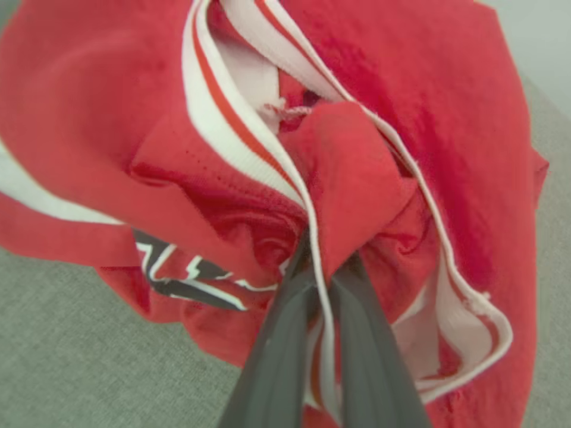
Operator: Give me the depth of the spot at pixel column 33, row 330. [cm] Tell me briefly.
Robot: Around 14.0 cm.
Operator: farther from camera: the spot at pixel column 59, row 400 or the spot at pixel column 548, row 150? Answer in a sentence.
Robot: The more distant is the spot at pixel column 548, row 150.
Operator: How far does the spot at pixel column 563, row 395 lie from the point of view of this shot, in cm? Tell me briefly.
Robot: 14.8 cm.
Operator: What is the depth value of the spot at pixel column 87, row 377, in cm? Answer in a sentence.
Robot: It's 13.5 cm away.
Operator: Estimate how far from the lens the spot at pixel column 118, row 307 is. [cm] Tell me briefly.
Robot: Somewhere near 14.3 cm.
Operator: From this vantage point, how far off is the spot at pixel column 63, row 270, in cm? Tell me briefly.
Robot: Somewhere near 14.8 cm.
